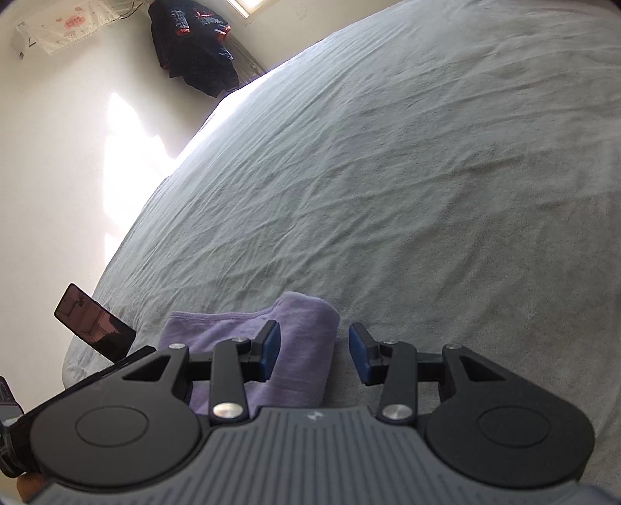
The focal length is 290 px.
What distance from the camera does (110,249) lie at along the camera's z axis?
1.471 meters

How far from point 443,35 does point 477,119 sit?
0.351 meters

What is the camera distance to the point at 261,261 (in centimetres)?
30.1

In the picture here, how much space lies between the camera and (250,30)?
6.374 feet

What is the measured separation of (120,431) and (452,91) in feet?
1.260

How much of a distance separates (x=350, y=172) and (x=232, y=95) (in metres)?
1.581

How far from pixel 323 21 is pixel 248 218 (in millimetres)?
2369

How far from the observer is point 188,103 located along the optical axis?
6.676 feet

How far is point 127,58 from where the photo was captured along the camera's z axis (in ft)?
5.175

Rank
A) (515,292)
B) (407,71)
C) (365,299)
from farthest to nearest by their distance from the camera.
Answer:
1. (407,71)
2. (365,299)
3. (515,292)

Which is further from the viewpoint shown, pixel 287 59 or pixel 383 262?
pixel 287 59

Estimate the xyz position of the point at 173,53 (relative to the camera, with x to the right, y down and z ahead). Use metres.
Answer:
(-1.159, -1.700, 1.740)

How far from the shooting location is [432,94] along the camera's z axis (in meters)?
0.292

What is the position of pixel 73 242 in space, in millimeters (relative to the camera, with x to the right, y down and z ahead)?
(-1425, -90, 1284)

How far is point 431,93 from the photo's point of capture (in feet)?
0.962

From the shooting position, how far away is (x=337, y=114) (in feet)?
1.338

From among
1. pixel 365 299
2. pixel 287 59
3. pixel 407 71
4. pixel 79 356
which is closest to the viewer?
pixel 365 299

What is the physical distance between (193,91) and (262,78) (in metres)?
1.197

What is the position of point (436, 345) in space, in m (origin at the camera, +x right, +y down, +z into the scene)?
(0.069, 0.049, 0.146)

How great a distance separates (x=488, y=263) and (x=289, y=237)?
0.195 m

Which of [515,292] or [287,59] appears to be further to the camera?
[287,59]

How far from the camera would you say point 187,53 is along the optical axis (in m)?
1.766

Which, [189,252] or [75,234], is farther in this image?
[75,234]
